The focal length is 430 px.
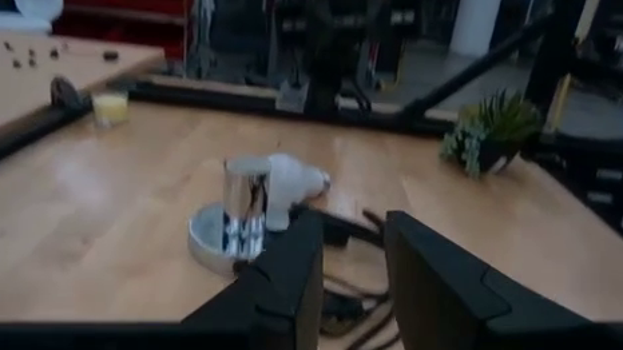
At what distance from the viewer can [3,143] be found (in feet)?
1.679

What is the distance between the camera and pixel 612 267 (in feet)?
1.525

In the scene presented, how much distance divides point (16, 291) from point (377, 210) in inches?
13.85

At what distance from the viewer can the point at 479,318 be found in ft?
0.194

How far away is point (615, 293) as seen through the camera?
42.4 cm

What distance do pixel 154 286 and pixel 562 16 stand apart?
2.159 feet

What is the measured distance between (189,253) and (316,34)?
0.322 m

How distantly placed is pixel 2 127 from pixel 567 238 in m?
0.709

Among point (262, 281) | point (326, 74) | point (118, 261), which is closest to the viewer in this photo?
point (262, 281)

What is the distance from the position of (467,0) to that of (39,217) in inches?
141.65

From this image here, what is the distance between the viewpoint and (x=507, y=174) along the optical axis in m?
0.662

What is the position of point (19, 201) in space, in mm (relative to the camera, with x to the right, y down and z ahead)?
(-290, 26, 429)

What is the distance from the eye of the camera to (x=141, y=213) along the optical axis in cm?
43.8

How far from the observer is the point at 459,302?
0.211 feet

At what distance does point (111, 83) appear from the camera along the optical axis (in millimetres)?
752

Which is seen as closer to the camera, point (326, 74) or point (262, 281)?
point (262, 281)

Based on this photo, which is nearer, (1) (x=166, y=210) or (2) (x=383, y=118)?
(1) (x=166, y=210)

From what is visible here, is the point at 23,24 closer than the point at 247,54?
Yes

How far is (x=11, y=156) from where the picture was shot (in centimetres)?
50.7

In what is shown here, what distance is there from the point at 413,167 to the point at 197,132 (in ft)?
1.061

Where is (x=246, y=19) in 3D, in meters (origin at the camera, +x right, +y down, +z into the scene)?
(-0.404, -0.974, 2.660)

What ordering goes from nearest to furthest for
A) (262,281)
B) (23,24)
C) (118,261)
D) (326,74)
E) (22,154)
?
(262,281)
(118,261)
(22,154)
(326,74)
(23,24)

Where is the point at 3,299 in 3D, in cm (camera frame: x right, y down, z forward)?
(-22.4, 9.1, 31.8)
